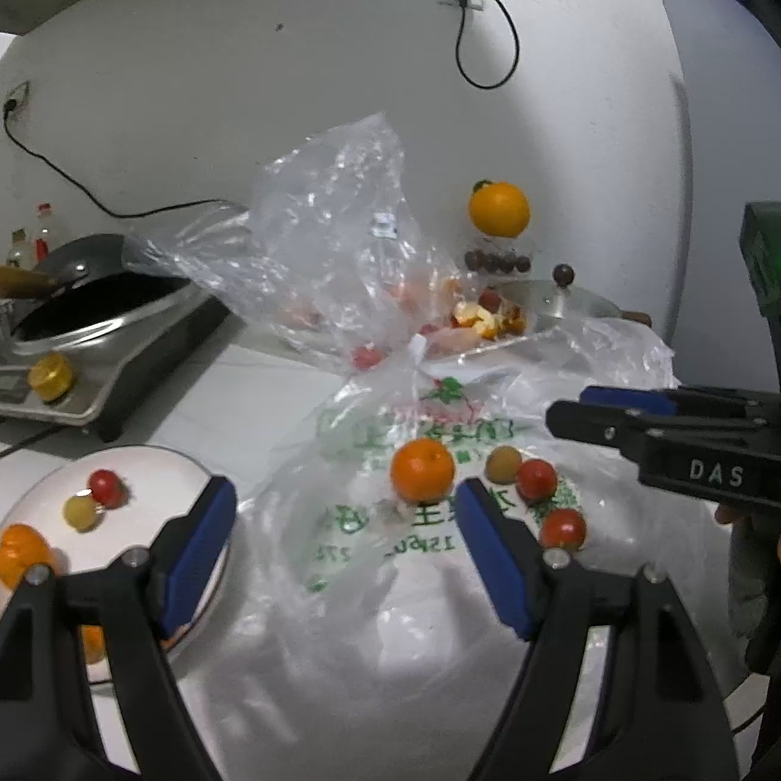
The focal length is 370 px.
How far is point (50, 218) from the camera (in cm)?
51.8
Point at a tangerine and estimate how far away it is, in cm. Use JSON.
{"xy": [421, 471], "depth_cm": 21.1}
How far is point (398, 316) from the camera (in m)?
0.37
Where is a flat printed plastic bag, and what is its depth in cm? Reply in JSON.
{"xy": [388, 543], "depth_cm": 20.0}
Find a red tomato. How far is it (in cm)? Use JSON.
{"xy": [105, 487], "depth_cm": 20.5}
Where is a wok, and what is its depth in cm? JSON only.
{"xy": [103, 314], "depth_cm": 33.4}
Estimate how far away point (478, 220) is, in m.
0.49
